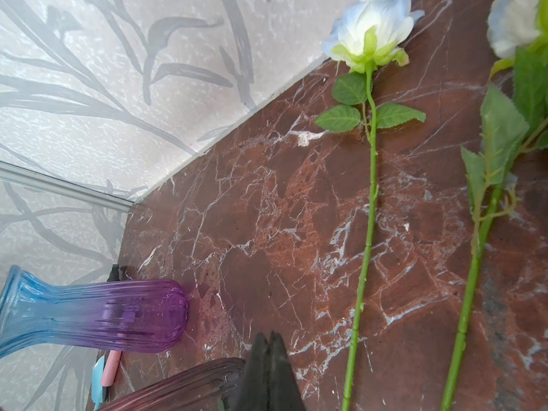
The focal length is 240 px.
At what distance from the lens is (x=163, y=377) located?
384mm

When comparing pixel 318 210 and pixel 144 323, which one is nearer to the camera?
pixel 318 210

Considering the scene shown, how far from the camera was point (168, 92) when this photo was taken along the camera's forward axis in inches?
16.87

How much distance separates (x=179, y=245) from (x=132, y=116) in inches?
10.39

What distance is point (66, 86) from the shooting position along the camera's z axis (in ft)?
1.345

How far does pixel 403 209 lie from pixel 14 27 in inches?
21.74

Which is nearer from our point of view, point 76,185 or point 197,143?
point 197,143

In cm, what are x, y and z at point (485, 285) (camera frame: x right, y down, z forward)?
(14.7, 5.2, 17.0)

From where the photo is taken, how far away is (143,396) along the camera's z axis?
0.647ft

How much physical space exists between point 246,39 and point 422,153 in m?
0.287

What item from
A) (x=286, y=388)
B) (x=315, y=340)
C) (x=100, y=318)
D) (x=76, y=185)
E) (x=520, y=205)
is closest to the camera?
(x=286, y=388)

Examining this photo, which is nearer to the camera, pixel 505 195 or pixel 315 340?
pixel 505 195

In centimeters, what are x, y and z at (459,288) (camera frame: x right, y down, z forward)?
(13.6, 5.7, 17.8)

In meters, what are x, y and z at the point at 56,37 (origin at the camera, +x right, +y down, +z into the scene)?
(-0.321, -0.231, 0.339)

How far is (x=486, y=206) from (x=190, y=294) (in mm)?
399

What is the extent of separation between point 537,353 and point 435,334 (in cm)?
5.1

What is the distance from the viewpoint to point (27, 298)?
0.839 feet

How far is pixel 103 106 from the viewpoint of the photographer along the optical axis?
1.473 ft

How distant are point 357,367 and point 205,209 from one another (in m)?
0.333

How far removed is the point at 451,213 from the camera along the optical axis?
0.194 meters

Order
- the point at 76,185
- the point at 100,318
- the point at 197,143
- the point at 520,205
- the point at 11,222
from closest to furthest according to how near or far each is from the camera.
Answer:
the point at 520,205
the point at 100,318
the point at 197,143
the point at 11,222
the point at 76,185

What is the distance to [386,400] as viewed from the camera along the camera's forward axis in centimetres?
18.6

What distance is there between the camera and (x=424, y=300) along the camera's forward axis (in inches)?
7.46
